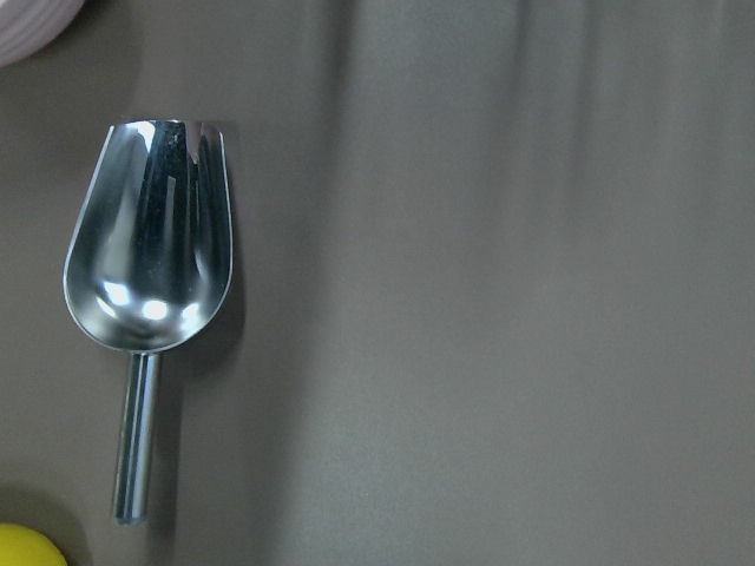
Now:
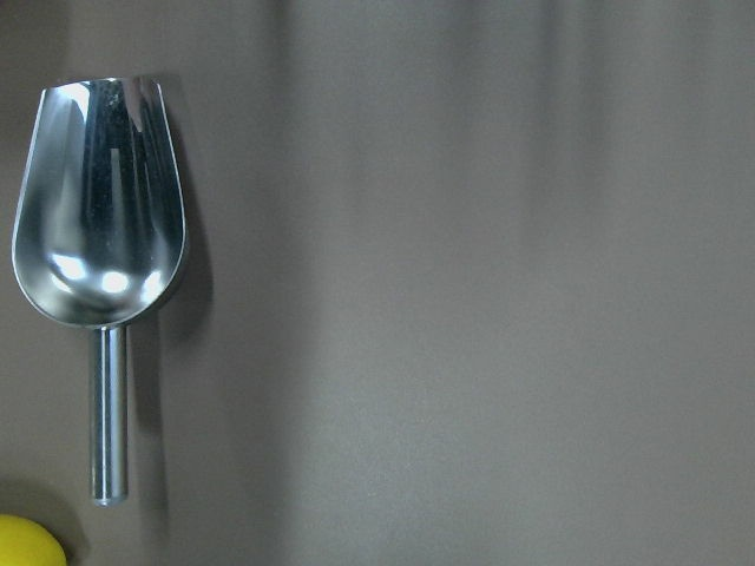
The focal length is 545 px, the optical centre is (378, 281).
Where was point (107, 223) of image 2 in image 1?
[153, 253]
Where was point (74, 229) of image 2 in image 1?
[124, 256]
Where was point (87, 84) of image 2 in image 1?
[153, 122]
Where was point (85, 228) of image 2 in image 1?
[133, 256]
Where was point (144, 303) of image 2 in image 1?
[183, 333]
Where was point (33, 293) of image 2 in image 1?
[80, 315]
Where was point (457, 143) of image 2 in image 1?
[487, 211]
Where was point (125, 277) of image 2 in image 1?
[165, 306]
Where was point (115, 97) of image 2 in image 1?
[174, 137]
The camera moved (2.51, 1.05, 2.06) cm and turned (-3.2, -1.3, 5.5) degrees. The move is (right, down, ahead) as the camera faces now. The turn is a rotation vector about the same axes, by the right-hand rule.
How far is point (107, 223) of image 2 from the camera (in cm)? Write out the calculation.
Same point in image 1: (153, 253)
Lens distortion: small
With the camera's turn undone = (153, 253) rotated by (3.2, 1.3, -5.5) degrees = (164, 244)
Disparity in x = 164 - 107 = 57 px
Pixels from centre = 164 - 378 = -214 px
Depth = (focal length · move right - pixels from centre · move ahead) / disparity = (545 · 2.51 - (-214) · 2.06) / 57 = (1367.95 - (-440.84)) / 57 = 1808.79 / 57 = 31.7 cm
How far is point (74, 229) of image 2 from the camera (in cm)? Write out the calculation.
Same point in image 1: (124, 256)
Lens distortion: small
With the camera's turn undone = (124, 256) rotated by (3.2, 1.3, -5.5) degrees = (136, 250)
Disparity in x = 136 - 74 = 62 px
Pixels from centre = 136 - 378 = -242 px
Depth = (focal length · move right - pixels from centre · move ahead) / disparity = (545 · 2.51 - (-242) · 2.06) / 62 = (1367.95 - (-498.52)) / 62 = 1866.47 / 62 = 30.1 cm
